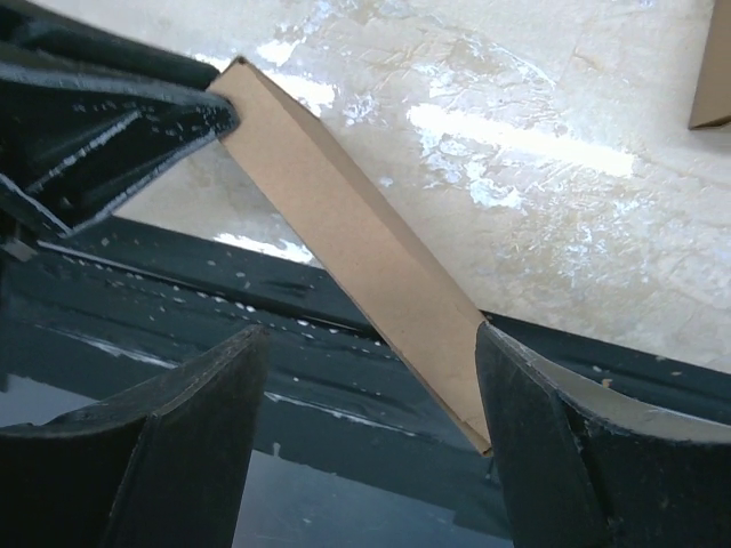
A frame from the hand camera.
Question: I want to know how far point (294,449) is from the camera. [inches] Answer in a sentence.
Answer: From where the picture was taken, point (294,449) is about 13.6 inches away.

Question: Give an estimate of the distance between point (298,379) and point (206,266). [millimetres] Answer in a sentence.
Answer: The direct distance between point (298,379) and point (206,266) works out to 113 millimetres.

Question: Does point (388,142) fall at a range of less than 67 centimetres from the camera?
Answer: Yes

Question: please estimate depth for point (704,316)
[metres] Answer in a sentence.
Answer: Point (704,316) sits 0.300 metres from the camera.

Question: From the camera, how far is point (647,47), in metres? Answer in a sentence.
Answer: Along the camera's viewing axis, point (647,47) is 0.280 metres out.

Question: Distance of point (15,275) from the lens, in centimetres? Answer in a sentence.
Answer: From where the picture was taken, point (15,275) is about 36.0 centimetres away.

